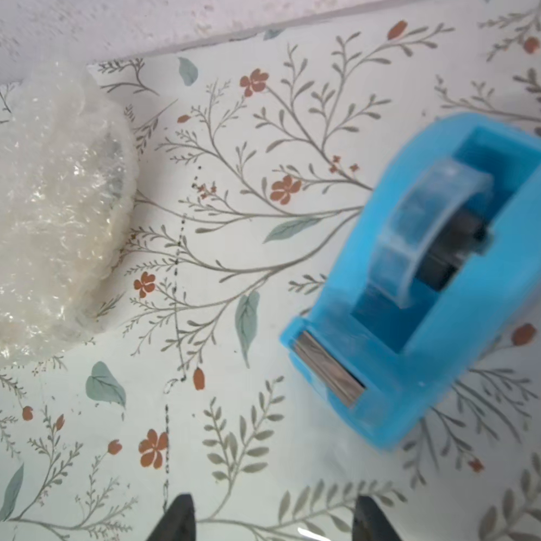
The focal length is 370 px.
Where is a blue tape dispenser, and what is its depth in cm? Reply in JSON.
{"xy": [474, 210], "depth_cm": 10.7}
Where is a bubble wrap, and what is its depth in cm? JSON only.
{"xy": [18, 198], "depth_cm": 18.9}
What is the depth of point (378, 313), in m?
0.122
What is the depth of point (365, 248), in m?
0.121
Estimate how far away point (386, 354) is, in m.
0.117
